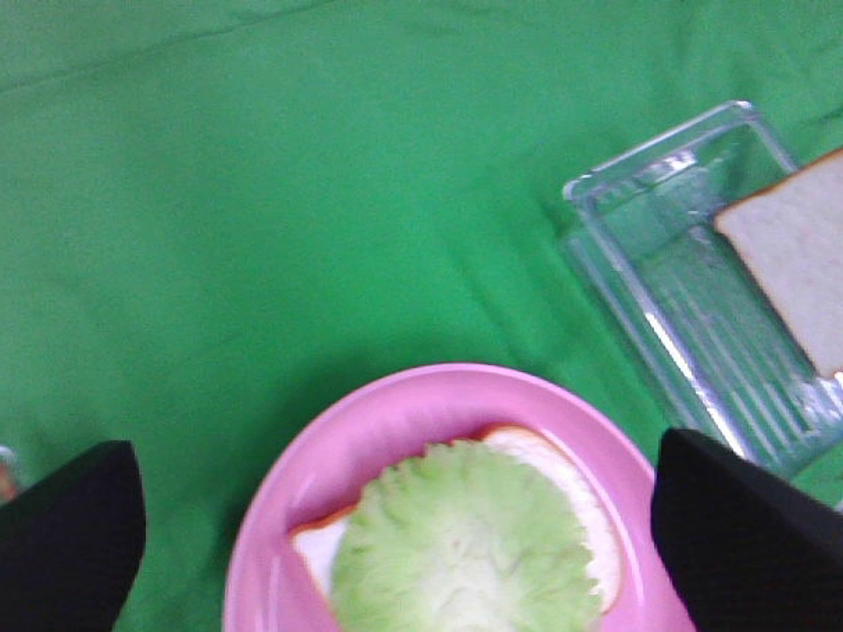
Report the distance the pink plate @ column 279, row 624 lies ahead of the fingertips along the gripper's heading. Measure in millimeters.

about 123mm

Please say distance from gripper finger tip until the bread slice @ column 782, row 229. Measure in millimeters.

about 337mm

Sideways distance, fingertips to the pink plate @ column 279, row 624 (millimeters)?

left 47mm

